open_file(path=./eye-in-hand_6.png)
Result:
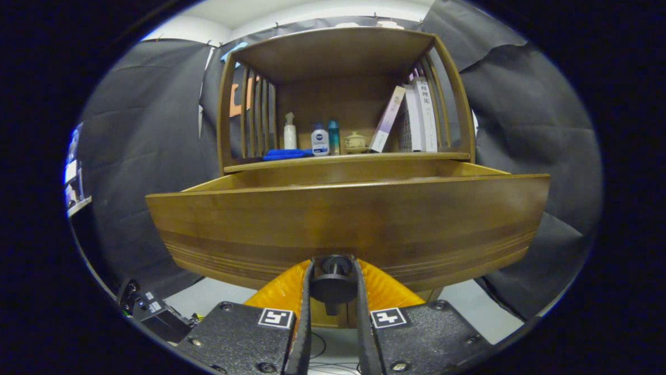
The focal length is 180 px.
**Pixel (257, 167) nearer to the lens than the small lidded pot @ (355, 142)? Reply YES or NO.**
YES.

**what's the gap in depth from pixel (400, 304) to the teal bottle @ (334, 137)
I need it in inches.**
21.2 inches.

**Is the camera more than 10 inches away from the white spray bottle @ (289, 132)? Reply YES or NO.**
YES.

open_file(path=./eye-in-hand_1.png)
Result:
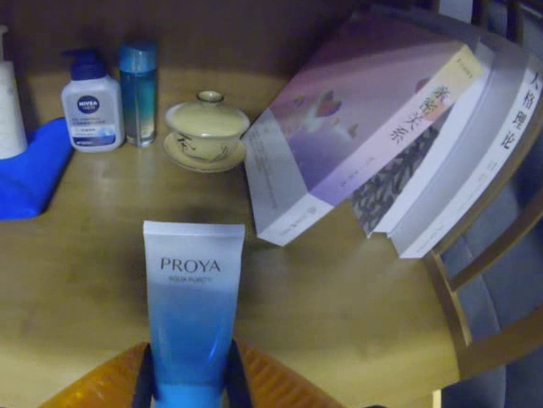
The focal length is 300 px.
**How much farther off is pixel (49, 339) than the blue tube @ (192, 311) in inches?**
0.8 inches.

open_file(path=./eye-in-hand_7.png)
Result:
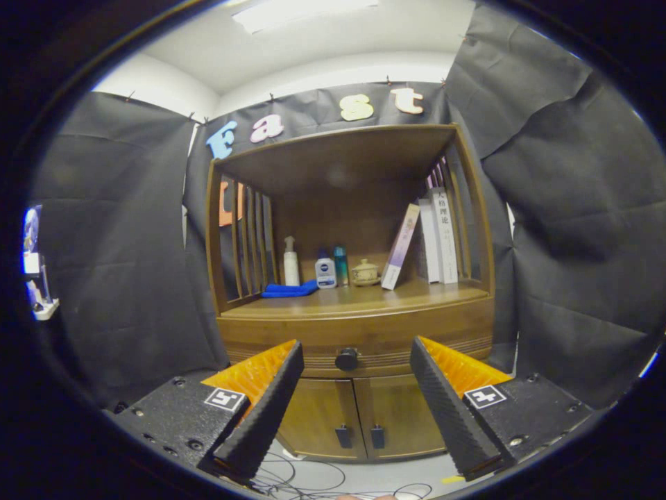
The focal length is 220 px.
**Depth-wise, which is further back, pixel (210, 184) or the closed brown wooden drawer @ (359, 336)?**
Pixel (210, 184).

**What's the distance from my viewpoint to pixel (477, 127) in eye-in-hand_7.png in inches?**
31.1 inches.

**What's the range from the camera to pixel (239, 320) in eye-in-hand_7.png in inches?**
15.2 inches.

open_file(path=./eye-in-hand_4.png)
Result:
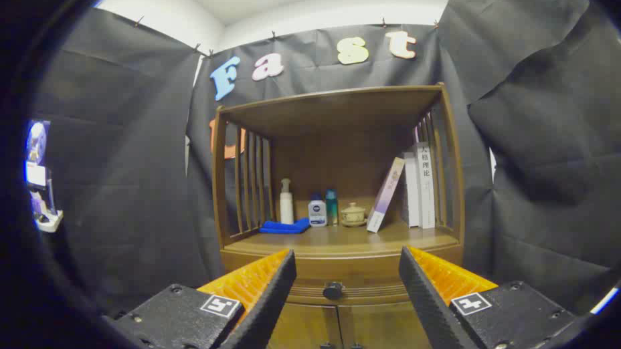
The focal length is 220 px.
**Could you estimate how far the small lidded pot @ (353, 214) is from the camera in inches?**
25.4 inches.

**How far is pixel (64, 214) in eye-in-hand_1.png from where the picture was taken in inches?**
8.3 inches.

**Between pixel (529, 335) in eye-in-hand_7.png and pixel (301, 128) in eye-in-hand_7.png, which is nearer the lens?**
Pixel (529, 335) in eye-in-hand_7.png.

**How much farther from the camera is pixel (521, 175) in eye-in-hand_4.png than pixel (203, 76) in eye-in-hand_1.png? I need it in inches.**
10.2 inches.

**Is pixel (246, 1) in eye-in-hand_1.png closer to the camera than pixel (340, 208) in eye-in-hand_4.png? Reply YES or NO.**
YES.

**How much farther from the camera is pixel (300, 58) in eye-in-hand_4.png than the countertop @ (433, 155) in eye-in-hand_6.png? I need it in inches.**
38.8 inches.

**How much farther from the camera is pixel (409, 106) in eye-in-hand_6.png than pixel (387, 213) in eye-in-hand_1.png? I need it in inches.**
6.6 inches.

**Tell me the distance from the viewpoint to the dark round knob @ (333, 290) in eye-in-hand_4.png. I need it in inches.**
13.5 inches.

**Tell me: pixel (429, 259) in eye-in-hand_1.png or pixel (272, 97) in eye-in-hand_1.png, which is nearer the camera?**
Pixel (429, 259) in eye-in-hand_1.png.

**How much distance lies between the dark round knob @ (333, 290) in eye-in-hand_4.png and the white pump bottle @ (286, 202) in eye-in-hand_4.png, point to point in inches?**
16.9 inches.

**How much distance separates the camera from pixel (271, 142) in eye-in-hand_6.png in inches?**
24.9 inches.

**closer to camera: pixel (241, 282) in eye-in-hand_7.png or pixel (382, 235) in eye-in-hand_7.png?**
Pixel (241, 282) in eye-in-hand_7.png.

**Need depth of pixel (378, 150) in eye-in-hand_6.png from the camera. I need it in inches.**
18.2 inches.

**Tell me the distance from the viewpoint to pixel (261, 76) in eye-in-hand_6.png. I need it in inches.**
19.0 inches.

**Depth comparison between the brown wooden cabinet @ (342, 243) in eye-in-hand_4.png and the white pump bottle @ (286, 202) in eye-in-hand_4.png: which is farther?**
The white pump bottle.

